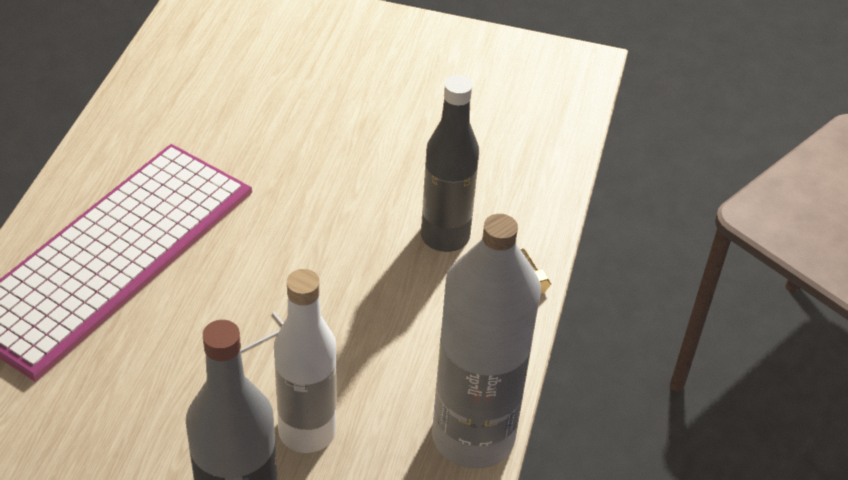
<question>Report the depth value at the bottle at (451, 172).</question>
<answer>The depth is 1.44 m.</answer>
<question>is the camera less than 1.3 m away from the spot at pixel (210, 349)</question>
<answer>Yep</answer>
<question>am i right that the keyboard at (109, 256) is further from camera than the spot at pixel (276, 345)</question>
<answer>Yep</answer>
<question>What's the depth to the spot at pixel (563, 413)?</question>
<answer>Approximately 2.43 m.</answer>
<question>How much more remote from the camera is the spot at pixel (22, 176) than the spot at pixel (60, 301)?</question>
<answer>by 1.36 m</answer>
